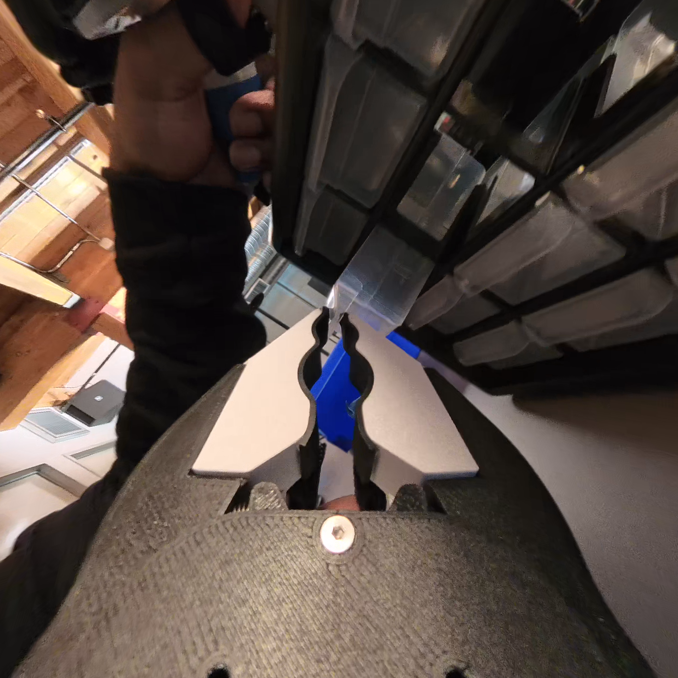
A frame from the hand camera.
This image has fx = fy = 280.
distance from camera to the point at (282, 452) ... 6.8 cm
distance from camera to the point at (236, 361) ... 22.3 cm
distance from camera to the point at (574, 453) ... 15.2 cm
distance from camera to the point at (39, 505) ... 221.6 cm
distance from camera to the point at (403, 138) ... 11.2 cm
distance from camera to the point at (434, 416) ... 7.9 cm
